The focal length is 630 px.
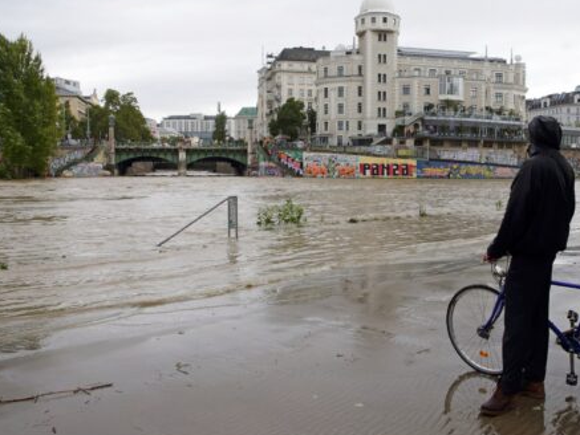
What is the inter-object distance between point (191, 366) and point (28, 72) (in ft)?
241

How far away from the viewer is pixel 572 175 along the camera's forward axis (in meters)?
4.62

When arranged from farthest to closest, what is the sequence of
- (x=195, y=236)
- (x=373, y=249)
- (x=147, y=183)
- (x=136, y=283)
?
(x=147, y=183) → (x=195, y=236) → (x=373, y=249) → (x=136, y=283)

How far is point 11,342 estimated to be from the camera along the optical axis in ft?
22.1

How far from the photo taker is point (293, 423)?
4355mm

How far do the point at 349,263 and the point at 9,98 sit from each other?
67857 millimetres

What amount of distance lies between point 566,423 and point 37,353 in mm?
4758

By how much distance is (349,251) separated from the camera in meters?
14.6

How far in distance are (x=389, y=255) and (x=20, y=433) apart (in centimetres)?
1014

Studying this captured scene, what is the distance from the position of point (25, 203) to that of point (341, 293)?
2976 cm

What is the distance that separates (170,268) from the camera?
1251 centimetres

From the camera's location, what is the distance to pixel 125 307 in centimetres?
867

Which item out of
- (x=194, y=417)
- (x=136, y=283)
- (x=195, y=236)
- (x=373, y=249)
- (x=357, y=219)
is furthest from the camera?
(x=357, y=219)

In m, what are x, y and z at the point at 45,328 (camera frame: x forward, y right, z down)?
(7.40, -2.80, 1.27)

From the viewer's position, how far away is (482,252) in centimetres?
1359

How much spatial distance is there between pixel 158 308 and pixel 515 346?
5.06 m

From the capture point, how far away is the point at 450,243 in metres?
16.1

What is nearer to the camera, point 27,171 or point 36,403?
point 36,403

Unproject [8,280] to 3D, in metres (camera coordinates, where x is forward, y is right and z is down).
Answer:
(11.42, -4.96, 1.11)

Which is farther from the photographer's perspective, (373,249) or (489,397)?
(373,249)

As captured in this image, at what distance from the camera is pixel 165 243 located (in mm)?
16713

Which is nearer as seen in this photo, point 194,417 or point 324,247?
point 194,417

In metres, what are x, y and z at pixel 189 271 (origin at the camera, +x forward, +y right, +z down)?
(12.07, -1.90, 1.02)
